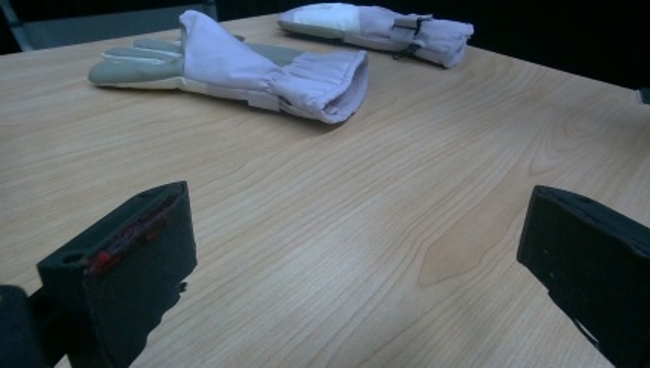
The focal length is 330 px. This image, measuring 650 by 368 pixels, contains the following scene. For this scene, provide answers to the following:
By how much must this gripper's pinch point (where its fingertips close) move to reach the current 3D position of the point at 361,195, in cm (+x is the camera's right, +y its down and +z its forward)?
(1.1, 0.0, 8.4)

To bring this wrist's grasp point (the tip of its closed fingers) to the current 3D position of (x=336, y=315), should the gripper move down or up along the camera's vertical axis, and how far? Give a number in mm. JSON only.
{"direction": "down", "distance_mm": 47}

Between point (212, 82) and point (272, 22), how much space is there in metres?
0.294

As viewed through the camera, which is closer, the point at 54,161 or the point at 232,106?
the point at 54,161

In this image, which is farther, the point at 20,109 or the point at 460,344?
the point at 20,109

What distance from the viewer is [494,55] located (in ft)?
1.355

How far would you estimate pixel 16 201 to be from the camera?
180 millimetres

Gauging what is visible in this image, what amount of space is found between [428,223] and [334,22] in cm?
31.5

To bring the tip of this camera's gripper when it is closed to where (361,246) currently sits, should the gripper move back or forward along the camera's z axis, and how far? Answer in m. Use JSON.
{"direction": "forward", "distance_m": 0.053}

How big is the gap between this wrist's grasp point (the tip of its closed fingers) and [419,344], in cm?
6.3

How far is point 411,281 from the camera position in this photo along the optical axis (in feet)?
0.492

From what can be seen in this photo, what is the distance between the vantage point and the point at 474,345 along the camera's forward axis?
0.418 ft

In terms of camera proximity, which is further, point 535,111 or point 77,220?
point 535,111

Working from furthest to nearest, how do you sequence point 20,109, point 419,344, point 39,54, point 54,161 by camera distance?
point 39,54, point 20,109, point 54,161, point 419,344

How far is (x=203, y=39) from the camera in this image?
0.283 meters

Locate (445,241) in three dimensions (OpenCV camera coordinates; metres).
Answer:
(0.063, 0.030, 0.170)

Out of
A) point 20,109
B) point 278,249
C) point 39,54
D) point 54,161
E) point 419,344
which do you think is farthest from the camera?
point 39,54

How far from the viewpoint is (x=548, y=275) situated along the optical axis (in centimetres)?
7.8

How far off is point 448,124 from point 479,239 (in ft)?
0.416

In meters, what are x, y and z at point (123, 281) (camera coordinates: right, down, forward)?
(-0.038, 0.019, 0.063)

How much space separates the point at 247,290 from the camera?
0.143 metres

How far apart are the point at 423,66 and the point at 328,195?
253 mm

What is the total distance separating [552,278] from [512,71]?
14.50 inches

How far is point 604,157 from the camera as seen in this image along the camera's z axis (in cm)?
23.9

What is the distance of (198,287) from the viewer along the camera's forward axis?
0.468ft

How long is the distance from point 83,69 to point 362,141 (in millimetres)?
301

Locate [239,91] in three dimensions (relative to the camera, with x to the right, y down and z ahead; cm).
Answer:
(-6.5, -7.2, 25.7)
